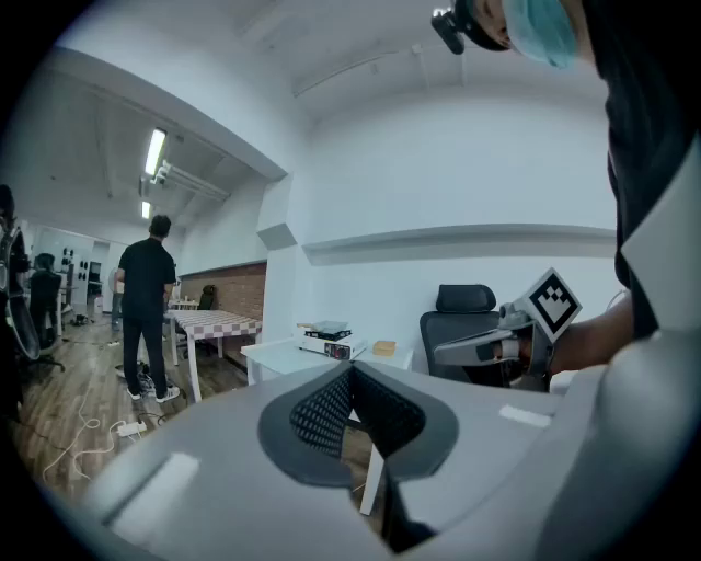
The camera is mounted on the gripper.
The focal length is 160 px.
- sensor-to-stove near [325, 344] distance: 76.4 cm
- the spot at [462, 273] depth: 89.4 cm
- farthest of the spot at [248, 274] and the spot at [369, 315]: The spot at [248, 274]
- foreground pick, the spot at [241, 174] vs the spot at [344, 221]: The spot at [344, 221]
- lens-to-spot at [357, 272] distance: 122.5 cm
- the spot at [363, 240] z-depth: 115.6 cm
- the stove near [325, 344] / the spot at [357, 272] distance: 61.6 cm
